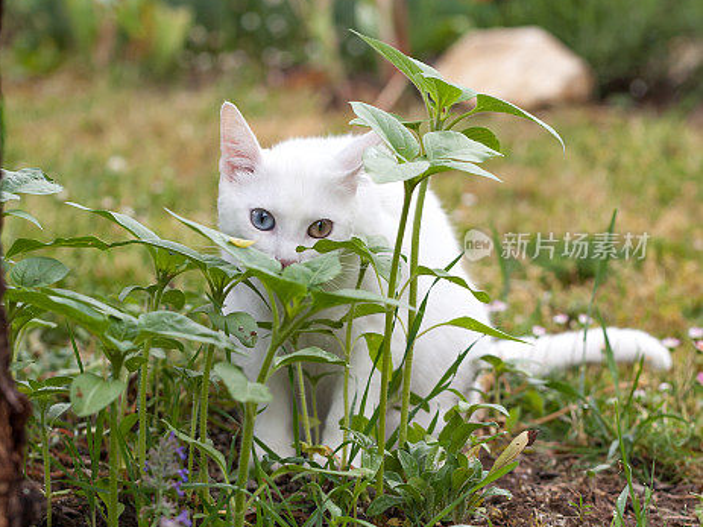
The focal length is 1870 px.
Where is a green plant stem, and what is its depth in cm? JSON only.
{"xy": [387, 340], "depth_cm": 123.4}
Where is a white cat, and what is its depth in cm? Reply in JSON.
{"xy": [368, 208], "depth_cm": 148.0}
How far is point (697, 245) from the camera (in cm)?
196.0
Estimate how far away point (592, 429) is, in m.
1.471
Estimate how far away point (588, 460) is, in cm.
145.0
